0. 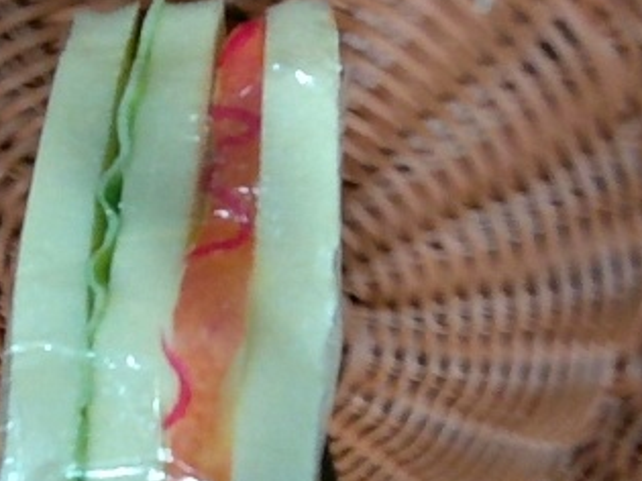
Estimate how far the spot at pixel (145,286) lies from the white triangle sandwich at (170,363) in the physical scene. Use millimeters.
11mm
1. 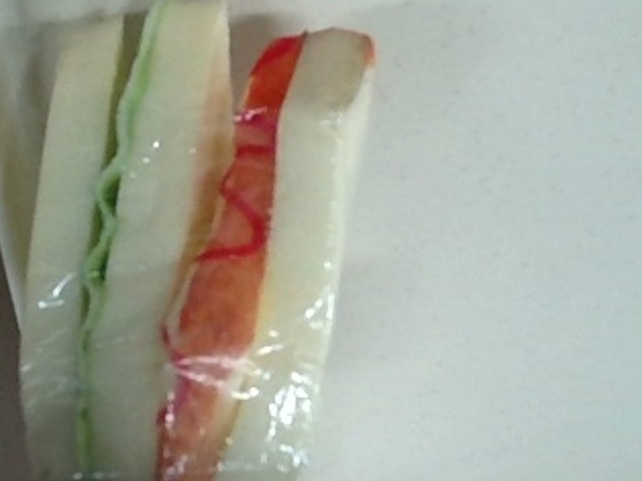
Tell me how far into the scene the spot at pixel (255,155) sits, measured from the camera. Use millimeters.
121mm
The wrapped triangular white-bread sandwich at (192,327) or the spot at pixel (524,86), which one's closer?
The wrapped triangular white-bread sandwich at (192,327)
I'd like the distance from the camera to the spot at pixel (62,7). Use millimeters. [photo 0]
148mm
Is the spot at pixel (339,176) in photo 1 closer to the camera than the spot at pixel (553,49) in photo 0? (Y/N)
Y
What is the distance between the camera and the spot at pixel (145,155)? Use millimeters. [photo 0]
117mm
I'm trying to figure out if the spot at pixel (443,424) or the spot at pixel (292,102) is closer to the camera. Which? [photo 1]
The spot at pixel (292,102)
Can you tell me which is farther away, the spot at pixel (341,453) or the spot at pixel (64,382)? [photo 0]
The spot at pixel (341,453)
